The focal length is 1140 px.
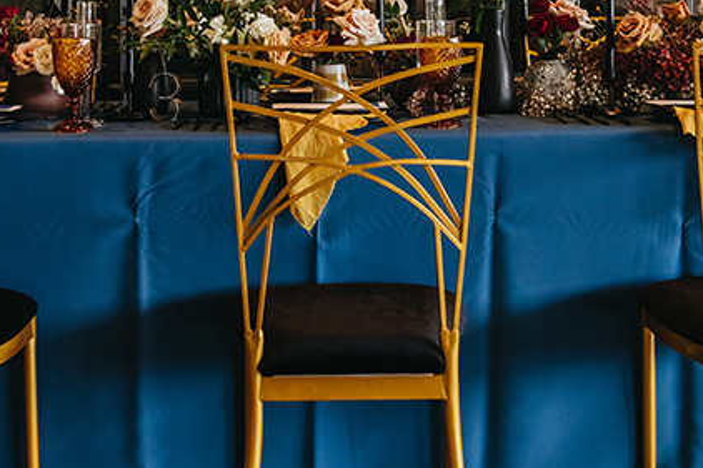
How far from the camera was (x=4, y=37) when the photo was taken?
2.72 m

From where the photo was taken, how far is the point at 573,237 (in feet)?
7.76

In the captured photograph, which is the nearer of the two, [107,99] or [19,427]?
[19,427]

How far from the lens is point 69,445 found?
237 centimetres

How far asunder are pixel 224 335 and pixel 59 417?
1.22 feet

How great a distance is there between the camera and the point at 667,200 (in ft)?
7.76

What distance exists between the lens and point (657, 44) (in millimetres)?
2670

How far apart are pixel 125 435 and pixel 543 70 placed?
125cm

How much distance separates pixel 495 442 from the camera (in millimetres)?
2426

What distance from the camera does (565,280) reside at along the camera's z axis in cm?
238

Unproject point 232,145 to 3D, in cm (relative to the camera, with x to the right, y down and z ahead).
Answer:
(-21, -15, 199)

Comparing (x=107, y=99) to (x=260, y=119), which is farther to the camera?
(x=107, y=99)

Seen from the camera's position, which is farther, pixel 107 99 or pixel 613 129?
pixel 107 99

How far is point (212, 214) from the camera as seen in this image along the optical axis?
232 cm

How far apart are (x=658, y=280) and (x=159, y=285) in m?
1.02

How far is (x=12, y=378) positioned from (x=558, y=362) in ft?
3.67

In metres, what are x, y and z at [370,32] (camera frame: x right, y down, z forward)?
(0.04, -0.45, 2.53)

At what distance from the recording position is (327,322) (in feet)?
6.56

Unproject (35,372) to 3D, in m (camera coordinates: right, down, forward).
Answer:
(-0.63, 0.27, 2.31)

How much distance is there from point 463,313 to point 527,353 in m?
0.16

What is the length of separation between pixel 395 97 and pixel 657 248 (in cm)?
77
